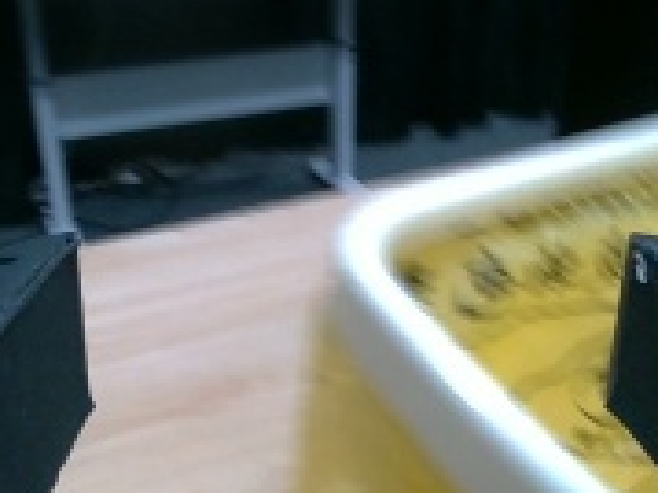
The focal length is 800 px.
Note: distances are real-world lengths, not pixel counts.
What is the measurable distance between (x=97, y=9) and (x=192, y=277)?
1665 millimetres

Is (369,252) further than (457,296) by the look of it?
No

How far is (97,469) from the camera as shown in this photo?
0.325 meters

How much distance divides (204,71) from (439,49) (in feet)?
2.599

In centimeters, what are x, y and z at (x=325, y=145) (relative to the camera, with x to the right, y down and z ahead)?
(-1.6, -30.1, 239.1)

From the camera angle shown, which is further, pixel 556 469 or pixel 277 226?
pixel 277 226

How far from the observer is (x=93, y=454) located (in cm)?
33.4

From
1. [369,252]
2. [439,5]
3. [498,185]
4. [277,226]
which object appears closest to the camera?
[369,252]

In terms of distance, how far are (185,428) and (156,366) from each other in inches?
1.96

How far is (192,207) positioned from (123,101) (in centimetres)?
33.4

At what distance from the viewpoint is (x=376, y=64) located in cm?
233.1

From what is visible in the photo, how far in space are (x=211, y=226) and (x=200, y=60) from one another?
1501 millimetres

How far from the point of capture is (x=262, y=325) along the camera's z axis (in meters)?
0.423

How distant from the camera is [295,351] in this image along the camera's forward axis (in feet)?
1.323

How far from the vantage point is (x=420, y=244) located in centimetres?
18.5

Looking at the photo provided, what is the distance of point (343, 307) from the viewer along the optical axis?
16.4cm

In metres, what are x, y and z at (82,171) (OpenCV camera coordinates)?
(-0.675, -0.206, 2.138)

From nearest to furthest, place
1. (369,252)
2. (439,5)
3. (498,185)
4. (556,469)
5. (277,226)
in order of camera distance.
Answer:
(556,469), (369,252), (498,185), (277,226), (439,5)

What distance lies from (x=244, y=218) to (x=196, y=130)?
71.17 inches

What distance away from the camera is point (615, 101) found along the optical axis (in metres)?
1.492

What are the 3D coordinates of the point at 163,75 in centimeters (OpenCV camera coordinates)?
(-40.2, -41.2, 190.2)

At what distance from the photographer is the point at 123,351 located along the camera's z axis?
40.0cm
